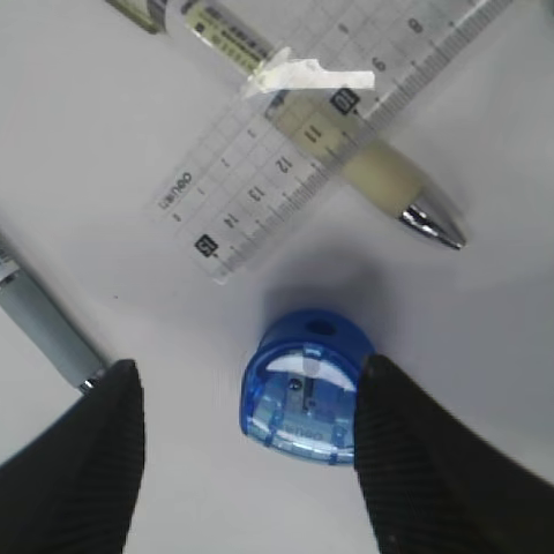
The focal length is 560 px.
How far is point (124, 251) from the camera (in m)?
0.169
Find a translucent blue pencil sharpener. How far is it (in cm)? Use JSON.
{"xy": [300, 380], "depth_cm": 14.7}
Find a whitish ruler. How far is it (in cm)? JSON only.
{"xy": [244, 181], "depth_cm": 13.8}
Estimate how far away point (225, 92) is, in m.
0.141
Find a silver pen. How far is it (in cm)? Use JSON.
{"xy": [19, 294], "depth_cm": 17.5}
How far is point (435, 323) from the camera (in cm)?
14.9
